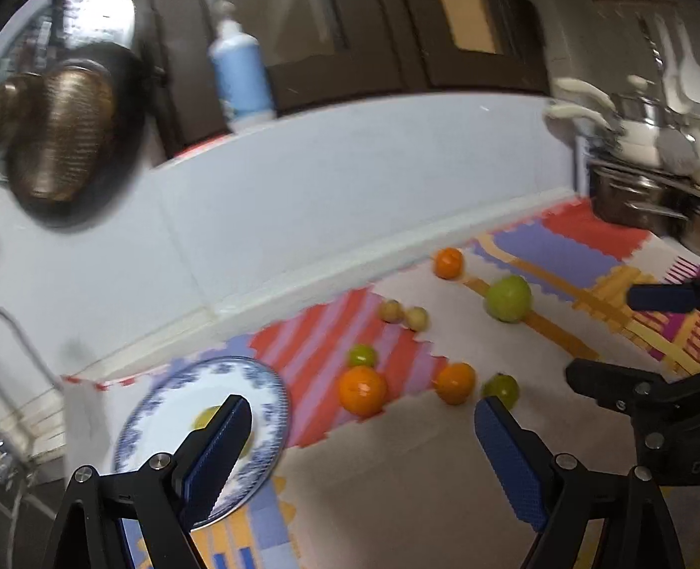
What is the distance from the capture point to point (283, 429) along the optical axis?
23.0 cm

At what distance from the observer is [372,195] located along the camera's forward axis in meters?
0.391

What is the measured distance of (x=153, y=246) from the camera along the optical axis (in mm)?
315

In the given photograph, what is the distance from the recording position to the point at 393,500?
0.166 metres

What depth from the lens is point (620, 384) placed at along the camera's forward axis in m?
0.083

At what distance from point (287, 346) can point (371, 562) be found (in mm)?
257

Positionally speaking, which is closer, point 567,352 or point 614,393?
point 614,393

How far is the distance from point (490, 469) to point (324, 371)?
18.6cm

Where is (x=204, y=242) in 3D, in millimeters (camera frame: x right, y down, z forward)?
(-174, -54, 339)

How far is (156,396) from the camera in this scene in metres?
0.307

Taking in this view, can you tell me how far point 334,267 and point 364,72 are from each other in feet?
0.987

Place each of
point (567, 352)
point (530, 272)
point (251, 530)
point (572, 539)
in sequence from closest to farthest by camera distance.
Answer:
point (572, 539) → point (251, 530) → point (567, 352) → point (530, 272)

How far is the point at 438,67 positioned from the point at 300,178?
316mm

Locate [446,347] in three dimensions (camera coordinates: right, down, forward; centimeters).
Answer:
(9.5, 6.1, 28.7)

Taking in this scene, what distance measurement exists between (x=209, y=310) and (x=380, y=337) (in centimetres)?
22.2

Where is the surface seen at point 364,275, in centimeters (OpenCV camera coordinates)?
(1.9, -1.2, 41.2)

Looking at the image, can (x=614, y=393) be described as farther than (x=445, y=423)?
No

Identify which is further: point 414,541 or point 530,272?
point 530,272

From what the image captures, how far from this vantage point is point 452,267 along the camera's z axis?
0.379m

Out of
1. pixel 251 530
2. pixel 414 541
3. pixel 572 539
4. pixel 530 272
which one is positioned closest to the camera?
pixel 572 539

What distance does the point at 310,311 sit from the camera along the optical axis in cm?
39.3

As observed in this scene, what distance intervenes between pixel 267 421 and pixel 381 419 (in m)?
0.101

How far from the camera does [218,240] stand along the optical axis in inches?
13.56
